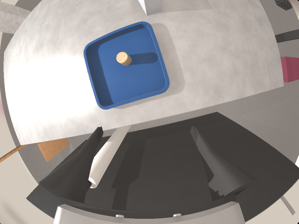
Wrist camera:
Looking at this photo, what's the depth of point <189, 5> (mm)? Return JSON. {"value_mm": 228}
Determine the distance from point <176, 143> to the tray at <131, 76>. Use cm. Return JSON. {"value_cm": 63.6}
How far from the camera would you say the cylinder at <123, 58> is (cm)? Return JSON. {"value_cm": 24.3}
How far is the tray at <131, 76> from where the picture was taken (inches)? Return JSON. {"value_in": 11.6}
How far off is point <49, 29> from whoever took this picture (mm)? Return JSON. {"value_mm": 258}
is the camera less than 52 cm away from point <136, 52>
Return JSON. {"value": true}
